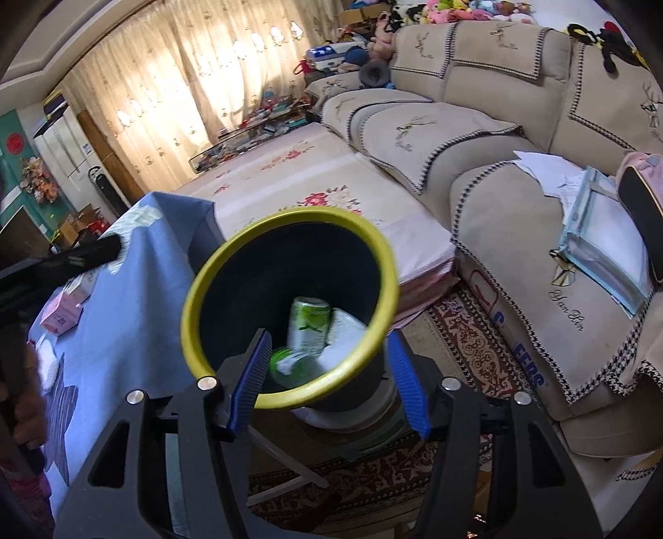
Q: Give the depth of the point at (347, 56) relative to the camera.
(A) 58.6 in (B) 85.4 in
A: (A)
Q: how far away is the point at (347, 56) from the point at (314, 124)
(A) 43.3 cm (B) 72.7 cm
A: (B)
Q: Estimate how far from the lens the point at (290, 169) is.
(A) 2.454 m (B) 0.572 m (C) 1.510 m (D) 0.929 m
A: (C)
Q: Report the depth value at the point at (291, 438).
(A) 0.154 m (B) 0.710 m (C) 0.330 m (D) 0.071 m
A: (B)
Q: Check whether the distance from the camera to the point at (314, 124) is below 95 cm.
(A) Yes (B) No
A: (B)
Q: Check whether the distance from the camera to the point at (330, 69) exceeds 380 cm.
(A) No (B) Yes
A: (A)
